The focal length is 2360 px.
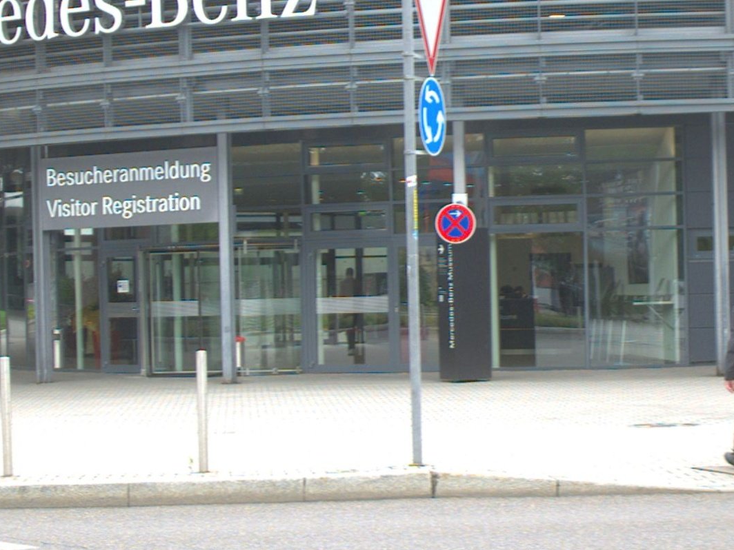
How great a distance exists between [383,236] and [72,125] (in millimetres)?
5572

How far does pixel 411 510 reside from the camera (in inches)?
639

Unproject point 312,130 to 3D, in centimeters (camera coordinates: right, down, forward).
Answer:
(-93, -244, 4024)

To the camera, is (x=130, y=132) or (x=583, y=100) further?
(x=130, y=132)

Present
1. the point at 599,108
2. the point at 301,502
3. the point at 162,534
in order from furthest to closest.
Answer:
1. the point at 599,108
2. the point at 301,502
3. the point at 162,534

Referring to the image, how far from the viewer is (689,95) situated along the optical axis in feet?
127

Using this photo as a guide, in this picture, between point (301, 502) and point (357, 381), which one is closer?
point (301, 502)

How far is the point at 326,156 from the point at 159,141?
11.9 ft

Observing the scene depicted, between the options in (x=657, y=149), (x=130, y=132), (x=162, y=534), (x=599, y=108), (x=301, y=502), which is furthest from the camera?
(x=657, y=149)

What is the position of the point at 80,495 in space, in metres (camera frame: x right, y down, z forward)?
(-2.04, 1.57, 16.81)

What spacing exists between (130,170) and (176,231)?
3.03 metres

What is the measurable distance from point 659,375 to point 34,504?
67.3ft

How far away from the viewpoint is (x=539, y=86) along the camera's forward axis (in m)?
34.9

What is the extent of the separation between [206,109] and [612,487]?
67.3ft

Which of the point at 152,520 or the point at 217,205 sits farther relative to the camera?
the point at 217,205

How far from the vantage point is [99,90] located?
125ft

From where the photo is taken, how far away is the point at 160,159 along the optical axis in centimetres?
3861

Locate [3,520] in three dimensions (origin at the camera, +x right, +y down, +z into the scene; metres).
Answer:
(-2.52, 1.69, 16.28)

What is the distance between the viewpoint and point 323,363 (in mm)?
40141

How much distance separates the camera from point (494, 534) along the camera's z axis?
14.7 m

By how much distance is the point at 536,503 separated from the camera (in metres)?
16.6

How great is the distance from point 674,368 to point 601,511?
71.0 feet

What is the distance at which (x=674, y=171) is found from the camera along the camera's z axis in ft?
134
